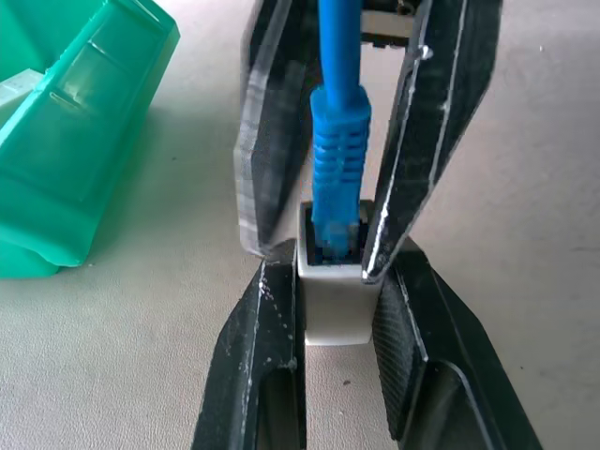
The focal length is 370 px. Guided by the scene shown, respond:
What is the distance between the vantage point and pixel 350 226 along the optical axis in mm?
72

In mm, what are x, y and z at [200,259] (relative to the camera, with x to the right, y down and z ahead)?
(-33, 11, 120)

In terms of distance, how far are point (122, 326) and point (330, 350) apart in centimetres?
6.3

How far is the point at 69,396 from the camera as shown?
97 millimetres

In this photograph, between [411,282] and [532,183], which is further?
[532,183]

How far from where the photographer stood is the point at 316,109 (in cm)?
6.1

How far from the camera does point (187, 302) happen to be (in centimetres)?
11.1

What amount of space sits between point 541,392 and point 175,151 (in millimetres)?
148

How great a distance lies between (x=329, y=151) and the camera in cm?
6.3

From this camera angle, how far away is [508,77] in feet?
0.538

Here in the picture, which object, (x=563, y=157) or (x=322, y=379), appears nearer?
(x=322, y=379)

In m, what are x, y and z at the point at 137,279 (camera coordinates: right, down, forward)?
(-0.052, 0.017, 0.118)

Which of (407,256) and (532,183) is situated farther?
(532,183)

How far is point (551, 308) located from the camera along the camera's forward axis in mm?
98

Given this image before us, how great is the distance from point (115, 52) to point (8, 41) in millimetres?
70

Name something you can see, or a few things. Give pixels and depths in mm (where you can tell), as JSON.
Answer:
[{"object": "cable", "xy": [337, 141]}, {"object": "coupler", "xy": [333, 301], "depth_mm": 78}]

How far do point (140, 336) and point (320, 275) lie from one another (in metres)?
0.064

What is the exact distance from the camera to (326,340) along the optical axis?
0.295ft
